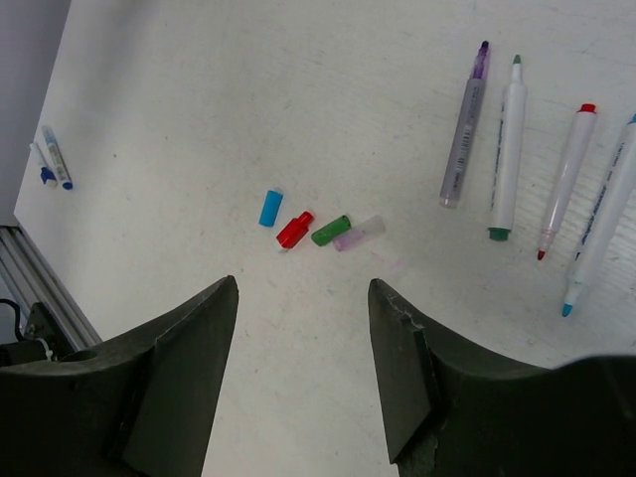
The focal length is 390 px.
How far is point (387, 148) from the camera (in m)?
0.283
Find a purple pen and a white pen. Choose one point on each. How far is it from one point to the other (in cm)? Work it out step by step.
Purple pen: at (475, 86), depth ≈ 24.2 cm
White pen: at (513, 109), depth ≈ 23.0 cm
Gap across the image ≈ 2.6 cm
Depth gap = 24.2 - 23.0 = 1.2 cm
Straight-line distance = √(gap across the image² + depth gap²) = √(2.6² + 1.2²) = 2.9 cm
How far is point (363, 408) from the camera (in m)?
0.283
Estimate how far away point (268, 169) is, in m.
0.346
